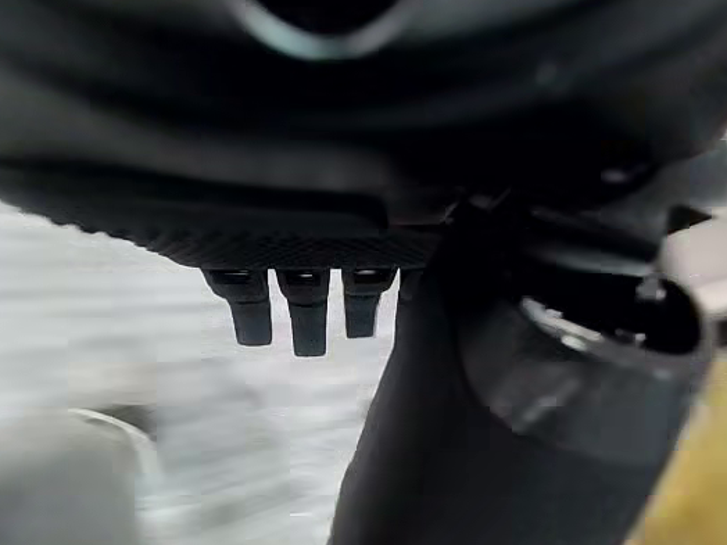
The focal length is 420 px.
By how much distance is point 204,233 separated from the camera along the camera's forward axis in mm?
72

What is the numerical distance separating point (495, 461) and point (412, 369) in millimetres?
19

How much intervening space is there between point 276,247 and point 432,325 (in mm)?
34

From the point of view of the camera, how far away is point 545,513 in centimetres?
5.9

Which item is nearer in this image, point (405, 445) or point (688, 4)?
point (688, 4)

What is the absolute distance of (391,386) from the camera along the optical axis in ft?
0.247

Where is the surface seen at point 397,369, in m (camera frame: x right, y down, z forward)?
(0.006, 0.018, 0.075)

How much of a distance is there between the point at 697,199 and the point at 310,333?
0.142 metres

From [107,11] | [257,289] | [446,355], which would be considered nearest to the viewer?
[107,11]

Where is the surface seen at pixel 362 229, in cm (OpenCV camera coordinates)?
(0.0, -0.7, 7.0)

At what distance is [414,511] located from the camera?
2.68 inches

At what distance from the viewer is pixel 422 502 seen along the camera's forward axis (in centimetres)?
6.7

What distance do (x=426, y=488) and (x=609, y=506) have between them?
0.086 feet

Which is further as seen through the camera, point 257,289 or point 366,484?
point 257,289

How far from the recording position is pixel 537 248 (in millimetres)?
66

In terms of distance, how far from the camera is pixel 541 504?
0.058 metres

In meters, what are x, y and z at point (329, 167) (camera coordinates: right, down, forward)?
(-0.005, -0.014, 0.059)

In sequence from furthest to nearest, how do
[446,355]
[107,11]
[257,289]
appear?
[257,289] → [446,355] → [107,11]

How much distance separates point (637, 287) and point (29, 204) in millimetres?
91

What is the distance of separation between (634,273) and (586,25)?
3.6 centimetres

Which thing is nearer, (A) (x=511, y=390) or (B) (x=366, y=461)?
(A) (x=511, y=390)

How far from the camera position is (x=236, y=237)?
0.075m

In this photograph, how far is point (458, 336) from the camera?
0.063 metres
